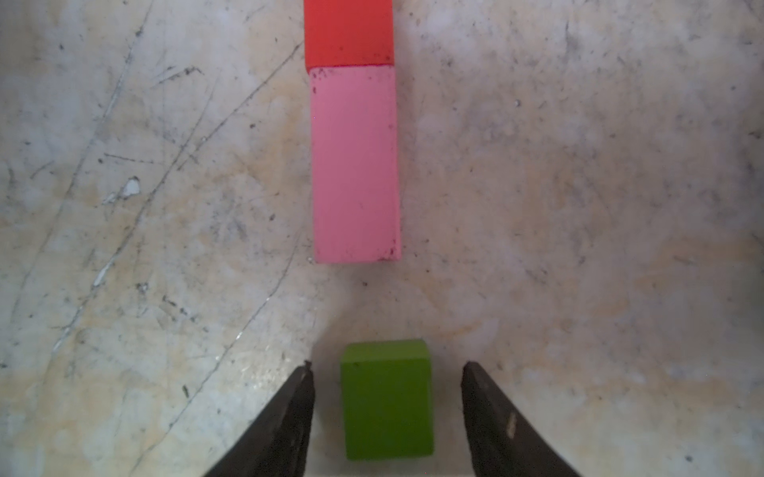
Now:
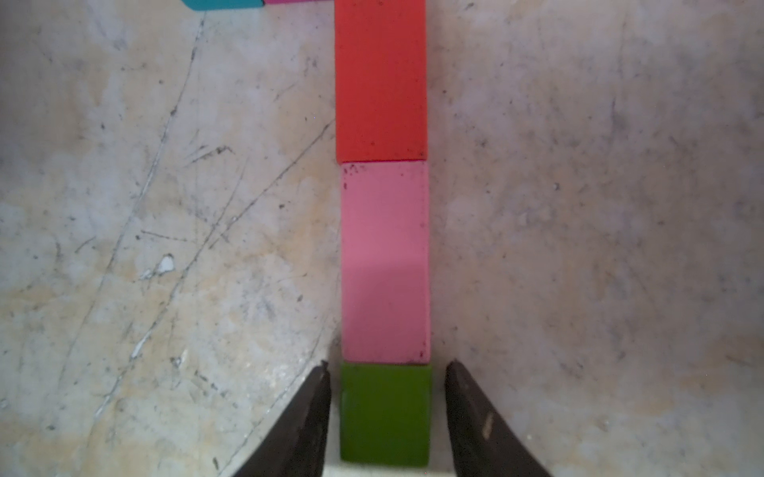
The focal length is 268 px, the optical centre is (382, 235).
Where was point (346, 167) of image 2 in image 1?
[315, 72]
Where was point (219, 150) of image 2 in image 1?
[187, 71]
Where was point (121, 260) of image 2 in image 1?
[83, 185]
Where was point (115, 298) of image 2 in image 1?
[75, 225]
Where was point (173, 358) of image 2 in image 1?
[139, 284]
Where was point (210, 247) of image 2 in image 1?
[178, 168]
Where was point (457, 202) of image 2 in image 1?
[426, 119]
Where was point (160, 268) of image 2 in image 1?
[125, 192]
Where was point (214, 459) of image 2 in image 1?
[183, 387]
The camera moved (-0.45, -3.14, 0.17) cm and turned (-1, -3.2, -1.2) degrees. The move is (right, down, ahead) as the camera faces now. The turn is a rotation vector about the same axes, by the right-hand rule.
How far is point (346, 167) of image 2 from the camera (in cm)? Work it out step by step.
Same point in image 1: (315, 72)
Lens distortion: small, but non-square pixels can throw off triangulation
Depth by eye ≈ 8.7 cm
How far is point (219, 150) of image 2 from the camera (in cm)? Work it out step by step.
Same point in image 1: (187, 71)
Lens distortion: small, but non-square pixels can throw off triangulation
Depth by eye ≈ 10.4 cm
